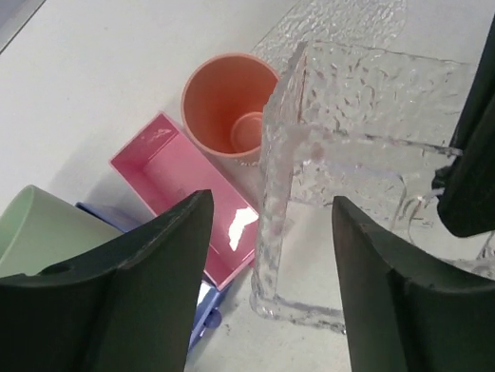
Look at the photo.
<question>how far ahead of the gripper tips is the upright orange cup at (230,102) along its axis
Reply in plain English.</question>
<answer>Roughly 206 mm ahead of the tips.</answer>
<question>How far apart are the jaw tips and the pink box at (172,178)? Reply in plain English.</question>
<answer>The fingertips are 300 mm from the pink box at (172,178).</answer>
<question>Forward gap along the gripper's axis between gripper tips and the green cup at (28,226)? Reply in plain English.</question>
<answer>49 mm along the approach axis.</answer>
<question>To grab the upright orange cup at (230,102), do I steer left or right? Reply in plain English.</question>
<answer>Left for the upright orange cup at (230,102).</answer>
